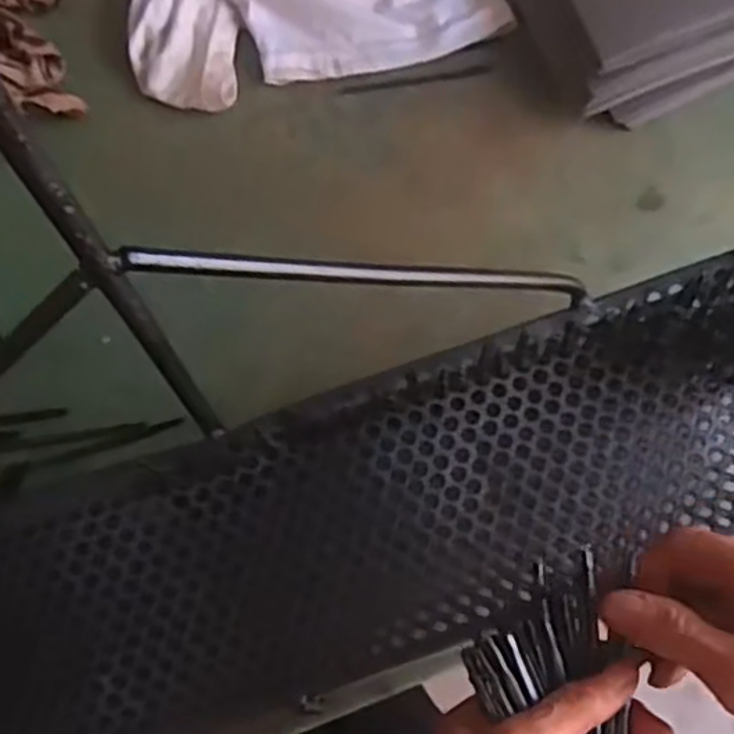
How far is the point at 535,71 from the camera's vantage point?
2.006 ft

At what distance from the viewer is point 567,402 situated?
450 millimetres

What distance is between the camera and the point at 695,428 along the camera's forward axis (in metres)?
0.445

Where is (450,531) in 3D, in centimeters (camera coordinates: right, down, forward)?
(4.3, 8.6, 42.1)

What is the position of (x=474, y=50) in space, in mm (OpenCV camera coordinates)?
(74, -204, 636)

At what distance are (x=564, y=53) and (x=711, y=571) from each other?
389 mm

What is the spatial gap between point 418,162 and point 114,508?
31.8 cm

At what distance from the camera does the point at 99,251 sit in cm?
28.6

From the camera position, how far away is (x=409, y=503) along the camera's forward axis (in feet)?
1.395

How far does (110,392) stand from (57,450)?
1.98 inches

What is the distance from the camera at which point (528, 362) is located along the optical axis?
456mm

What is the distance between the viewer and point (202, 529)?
0.435 m

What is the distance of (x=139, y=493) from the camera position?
0.437m

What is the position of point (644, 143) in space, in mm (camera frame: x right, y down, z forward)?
(188, -141, 611)

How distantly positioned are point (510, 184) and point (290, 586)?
1.058ft

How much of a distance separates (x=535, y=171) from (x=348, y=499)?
0.936 ft

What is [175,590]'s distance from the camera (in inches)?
16.68
